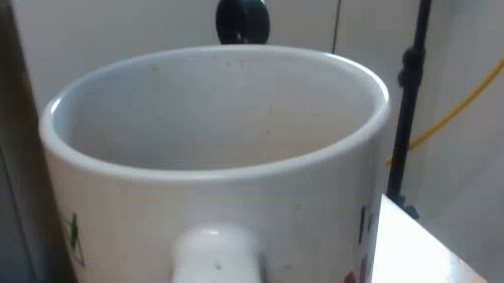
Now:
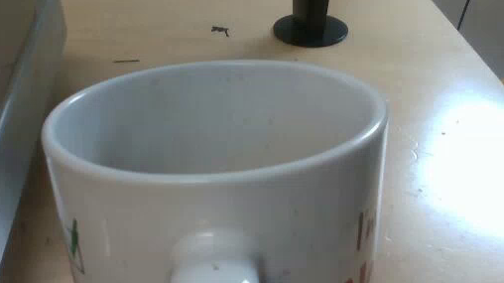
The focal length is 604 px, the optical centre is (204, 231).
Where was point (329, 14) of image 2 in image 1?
hidden
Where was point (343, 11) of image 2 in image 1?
hidden
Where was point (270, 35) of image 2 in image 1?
hidden
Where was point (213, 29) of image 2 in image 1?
hidden
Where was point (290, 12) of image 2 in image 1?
hidden
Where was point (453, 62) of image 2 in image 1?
hidden
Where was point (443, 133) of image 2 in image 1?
hidden
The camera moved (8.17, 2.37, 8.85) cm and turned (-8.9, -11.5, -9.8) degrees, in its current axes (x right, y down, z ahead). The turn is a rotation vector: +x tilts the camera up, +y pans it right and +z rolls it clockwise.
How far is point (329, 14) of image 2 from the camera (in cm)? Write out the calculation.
In image 1: hidden, so can't triangulate
Estimated depth ≈ 44.7 cm
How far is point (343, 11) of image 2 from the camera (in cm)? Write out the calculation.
In image 1: hidden, so can't triangulate
Estimated depth ≈ 45.3 cm
